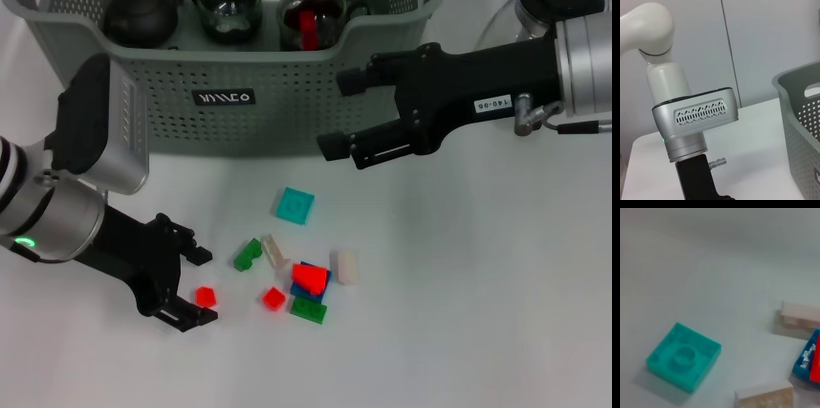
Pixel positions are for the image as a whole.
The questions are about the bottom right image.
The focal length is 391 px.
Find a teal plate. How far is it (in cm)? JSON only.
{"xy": [683, 356], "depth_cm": 22.6}
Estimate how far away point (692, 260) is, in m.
0.280
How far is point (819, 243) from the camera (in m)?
0.302
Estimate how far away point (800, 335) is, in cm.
25.4
